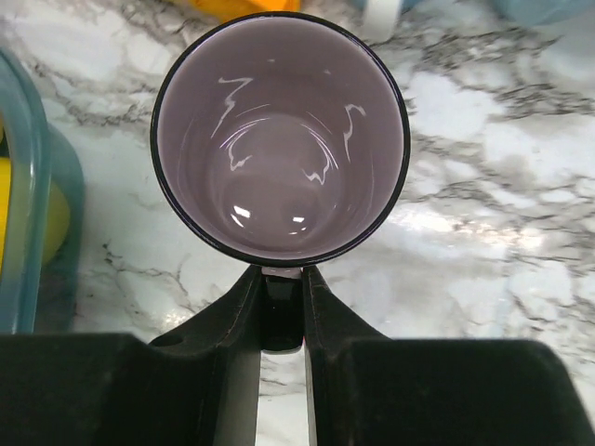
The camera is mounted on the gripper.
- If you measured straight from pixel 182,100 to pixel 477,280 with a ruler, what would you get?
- About 21 centimetres.
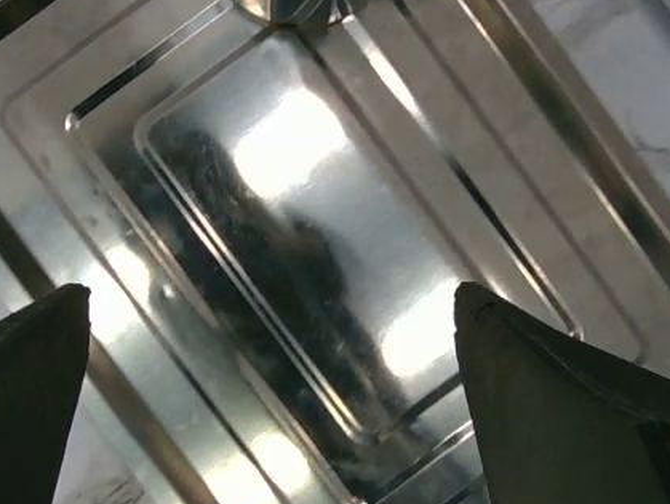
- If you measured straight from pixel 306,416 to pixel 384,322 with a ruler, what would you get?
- About 5 centimetres.
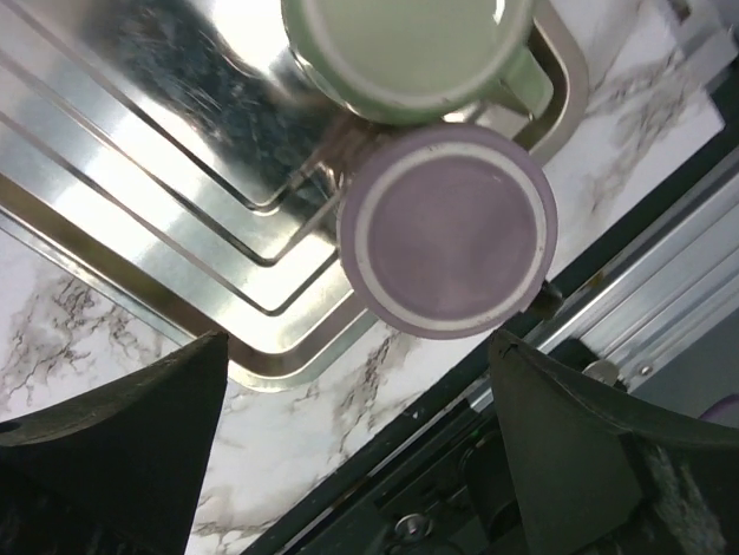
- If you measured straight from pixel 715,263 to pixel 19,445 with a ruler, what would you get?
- About 37 centimetres.
